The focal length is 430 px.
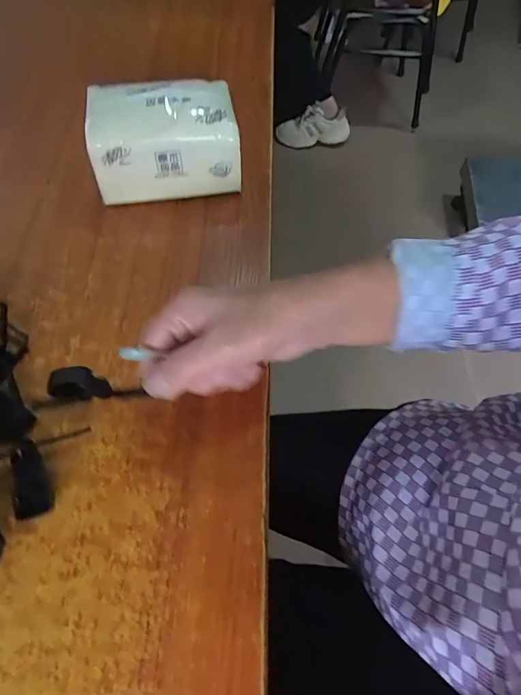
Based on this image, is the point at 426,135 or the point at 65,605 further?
the point at 426,135

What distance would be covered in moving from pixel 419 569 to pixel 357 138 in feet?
4.579

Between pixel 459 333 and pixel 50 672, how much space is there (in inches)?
12.77

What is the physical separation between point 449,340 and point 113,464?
0.251 meters

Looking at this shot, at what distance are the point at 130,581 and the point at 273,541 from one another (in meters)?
0.263

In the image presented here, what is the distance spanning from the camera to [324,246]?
5.426 ft

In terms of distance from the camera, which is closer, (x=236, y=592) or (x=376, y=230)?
(x=236, y=592)

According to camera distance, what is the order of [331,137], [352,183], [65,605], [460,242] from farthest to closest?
1. [352,183]
2. [331,137]
3. [460,242]
4. [65,605]

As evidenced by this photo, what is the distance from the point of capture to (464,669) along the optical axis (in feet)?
0.880

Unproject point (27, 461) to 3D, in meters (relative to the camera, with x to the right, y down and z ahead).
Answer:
(-0.155, 0.076, 0.285)

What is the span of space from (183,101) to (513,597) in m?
0.434

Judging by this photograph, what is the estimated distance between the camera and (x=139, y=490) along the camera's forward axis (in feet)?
0.935

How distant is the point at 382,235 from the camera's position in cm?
163.4

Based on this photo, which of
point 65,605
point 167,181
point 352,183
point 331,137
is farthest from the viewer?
point 352,183

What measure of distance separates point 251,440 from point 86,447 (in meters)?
0.115

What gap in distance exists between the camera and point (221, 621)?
251 millimetres

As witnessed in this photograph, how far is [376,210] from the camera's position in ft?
5.191

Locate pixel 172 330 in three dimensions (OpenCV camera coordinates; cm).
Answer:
(-5.6, -1.1, 27.1)

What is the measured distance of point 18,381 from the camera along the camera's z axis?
1.050 ft

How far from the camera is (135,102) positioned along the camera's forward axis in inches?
14.58

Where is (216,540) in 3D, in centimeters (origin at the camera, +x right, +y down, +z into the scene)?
(-2.8, 12.3, 27.2)

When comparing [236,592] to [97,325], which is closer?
[236,592]

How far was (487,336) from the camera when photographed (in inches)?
11.92
